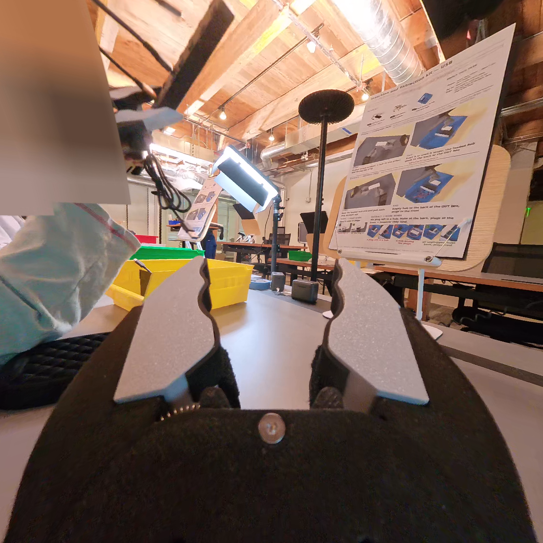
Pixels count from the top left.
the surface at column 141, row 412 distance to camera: 5.6 cm
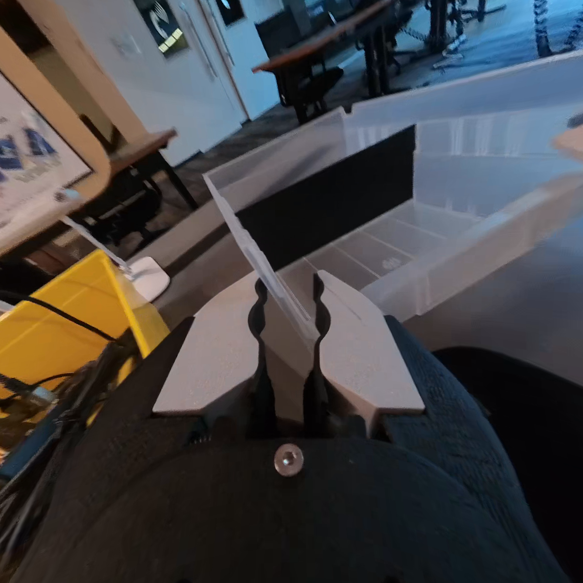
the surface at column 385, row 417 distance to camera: 6.1 cm
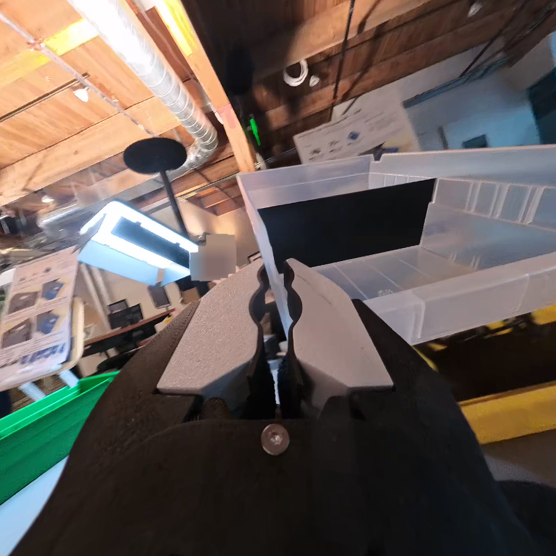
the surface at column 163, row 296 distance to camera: 293.0 cm
